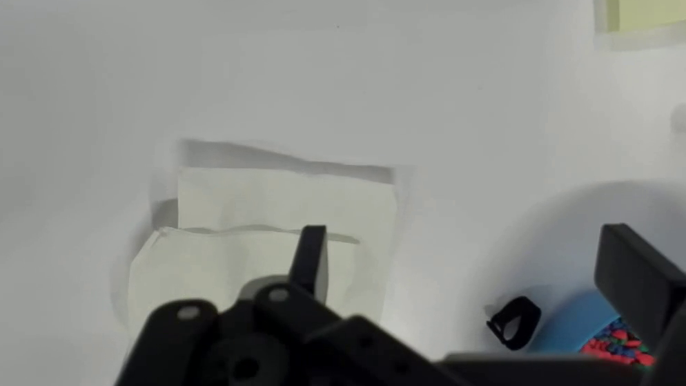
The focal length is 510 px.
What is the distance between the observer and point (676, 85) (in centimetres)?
29.8

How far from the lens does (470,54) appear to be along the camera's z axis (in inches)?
10.97

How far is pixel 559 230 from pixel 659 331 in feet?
0.653

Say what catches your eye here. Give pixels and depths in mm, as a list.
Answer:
- napkin (222, 201): 281 mm

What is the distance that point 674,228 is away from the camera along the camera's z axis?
324 mm

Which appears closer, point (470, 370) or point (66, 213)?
point (470, 370)

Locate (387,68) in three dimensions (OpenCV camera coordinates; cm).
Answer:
(2.5, -6.8, 27.5)

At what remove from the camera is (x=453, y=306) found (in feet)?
1.046

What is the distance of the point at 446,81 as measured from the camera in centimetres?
28.1

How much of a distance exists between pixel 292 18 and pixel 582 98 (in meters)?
0.175

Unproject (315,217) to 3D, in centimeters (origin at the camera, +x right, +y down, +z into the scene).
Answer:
(-1.5, 1.4, 29.0)

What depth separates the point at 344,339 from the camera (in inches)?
3.66

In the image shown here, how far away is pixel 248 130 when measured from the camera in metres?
0.276

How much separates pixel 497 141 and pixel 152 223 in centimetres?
20.1

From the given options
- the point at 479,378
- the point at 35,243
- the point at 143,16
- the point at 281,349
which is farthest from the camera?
the point at 35,243

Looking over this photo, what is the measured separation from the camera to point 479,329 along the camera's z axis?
0.325 metres

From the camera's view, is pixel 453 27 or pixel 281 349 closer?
pixel 281 349

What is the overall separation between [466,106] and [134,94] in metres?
0.179
